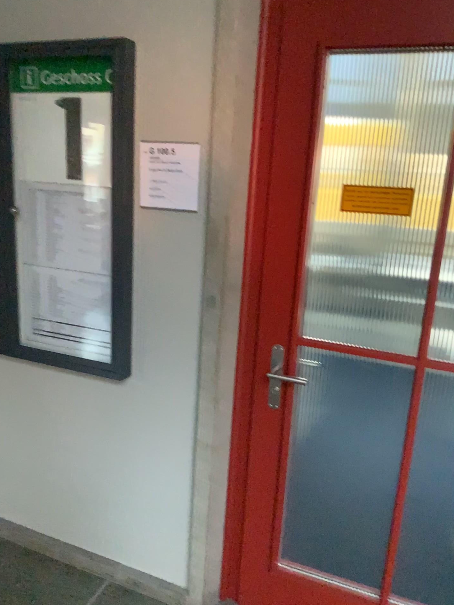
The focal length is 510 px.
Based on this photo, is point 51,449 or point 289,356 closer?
point 289,356

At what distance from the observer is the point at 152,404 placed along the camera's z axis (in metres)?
1.86

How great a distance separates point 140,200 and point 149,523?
1.24 metres

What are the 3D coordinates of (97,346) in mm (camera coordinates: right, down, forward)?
(-483, 163, 1894)

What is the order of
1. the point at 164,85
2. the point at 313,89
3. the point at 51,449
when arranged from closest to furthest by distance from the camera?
the point at 313,89
the point at 164,85
the point at 51,449

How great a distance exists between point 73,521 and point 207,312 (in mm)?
1141

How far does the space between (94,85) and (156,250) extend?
0.58 meters

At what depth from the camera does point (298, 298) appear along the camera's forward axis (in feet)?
5.33

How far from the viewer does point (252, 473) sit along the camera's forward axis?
1.83 metres

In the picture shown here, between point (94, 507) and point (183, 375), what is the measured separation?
2.45 feet

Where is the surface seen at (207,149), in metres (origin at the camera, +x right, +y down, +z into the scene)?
(-0.06, -0.47, 1.58)

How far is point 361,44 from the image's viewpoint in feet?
4.62

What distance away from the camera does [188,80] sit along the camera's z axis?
1.56m

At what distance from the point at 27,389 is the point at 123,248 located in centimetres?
81

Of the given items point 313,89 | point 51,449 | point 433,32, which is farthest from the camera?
point 51,449

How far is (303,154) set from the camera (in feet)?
5.01

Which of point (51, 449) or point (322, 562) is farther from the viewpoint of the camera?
point (51, 449)

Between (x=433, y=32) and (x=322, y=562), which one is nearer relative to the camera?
(x=433, y=32)

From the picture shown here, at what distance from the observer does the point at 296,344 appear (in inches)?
66.0

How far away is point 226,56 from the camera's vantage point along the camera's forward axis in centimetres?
146

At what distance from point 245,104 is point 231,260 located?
1.55ft

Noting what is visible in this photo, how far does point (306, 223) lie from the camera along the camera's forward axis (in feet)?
5.14

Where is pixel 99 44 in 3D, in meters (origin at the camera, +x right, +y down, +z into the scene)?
(-0.40, -0.82, 1.60)
